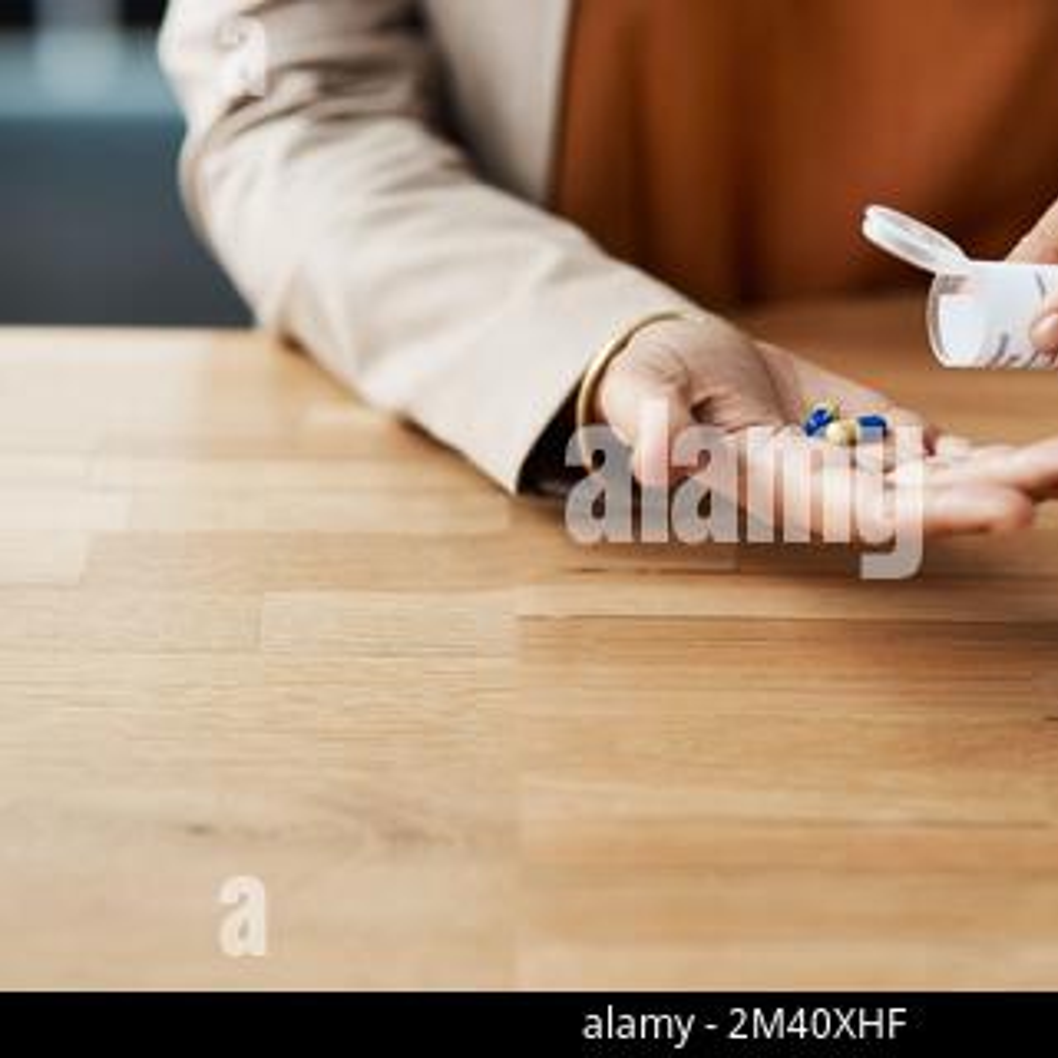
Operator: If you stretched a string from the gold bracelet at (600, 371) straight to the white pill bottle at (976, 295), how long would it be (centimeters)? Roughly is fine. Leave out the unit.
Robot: 13
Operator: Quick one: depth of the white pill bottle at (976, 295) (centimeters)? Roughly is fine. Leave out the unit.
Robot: 101
